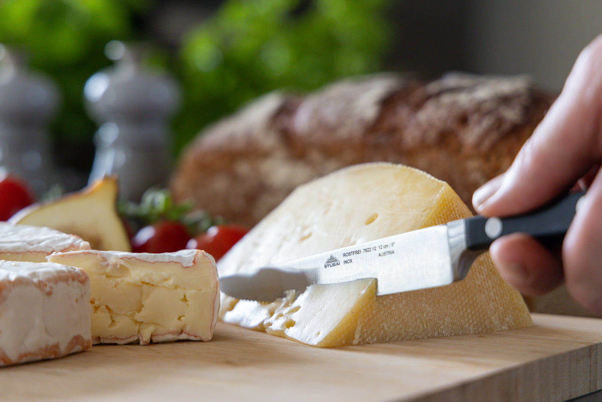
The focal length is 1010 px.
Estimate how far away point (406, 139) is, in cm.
61.0
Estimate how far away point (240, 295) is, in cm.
48.7
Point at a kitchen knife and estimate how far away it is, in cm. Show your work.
Location: (403, 254)
Endpoints: (225, 292), (571, 219)
Size in the image = √((571 - 225)² + (292 - 219)²) = 354 px
Physical size ≈ 15.0 cm
Depth = focal length · physical size / size in the image = 1010 · 15.0 / 354 = 42.8 cm
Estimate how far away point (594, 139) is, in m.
0.38
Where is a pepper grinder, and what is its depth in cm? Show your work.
Location: (131, 120)
Endpoints: (127, 43), (137, 199)
Size in the image = √((137 - 127)² + (199 - 43)²) = 156 px
Physical size ≈ 11.6 cm
Depth = focal length · physical size / size in the image = 1010 · 11.6 / 156 = 75.1 cm
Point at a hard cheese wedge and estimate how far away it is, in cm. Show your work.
Location: (358, 301)
Endpoints: (231, 250), (520, 296)
Size in the image = √((520 - 231)² + (296 - 250)²) = 293 px
Physical size ≈ 13.3 cm
Depth = focal length · physical size / size in the image = 1010 · 13.3 / 293 = 45.8 cm
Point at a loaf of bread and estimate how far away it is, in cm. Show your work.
Location: (359, 133)
Endpoints: (175, 168), (554, 98)
Size in the image = √((554 - 175)² + (168 - 98)²) = 385 px
Physical size ≈ 24.6 cm
Depth = focal length · physical size / size in the image = 1010 · 24.6 / 385 = 64.5 cm
